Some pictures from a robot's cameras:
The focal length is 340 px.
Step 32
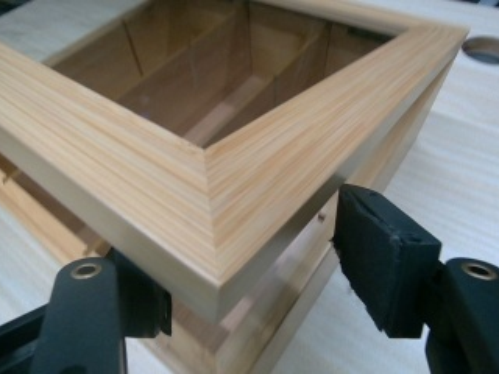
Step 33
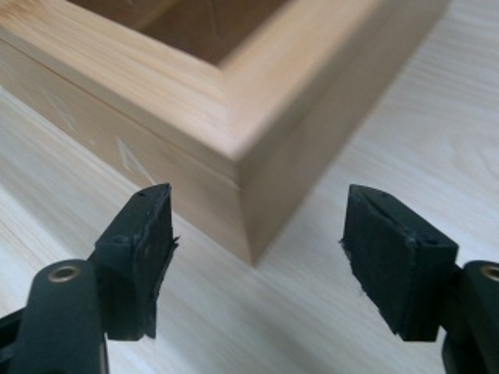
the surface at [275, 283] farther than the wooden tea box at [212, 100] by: 2.3 inches
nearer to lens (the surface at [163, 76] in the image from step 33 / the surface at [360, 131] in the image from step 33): The surface at [163, 76] in the image from step 33
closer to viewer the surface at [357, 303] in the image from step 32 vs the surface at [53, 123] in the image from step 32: The surface at [53, 123] in the image from step 32
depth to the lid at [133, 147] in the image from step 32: 3.2 inches
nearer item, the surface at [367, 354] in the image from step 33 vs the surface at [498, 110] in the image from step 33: The surface at [367, 354] in the image from step 33
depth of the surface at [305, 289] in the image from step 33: 6.0 inches
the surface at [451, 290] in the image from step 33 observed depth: 2.7 inches
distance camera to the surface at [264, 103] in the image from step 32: 8.3 inches
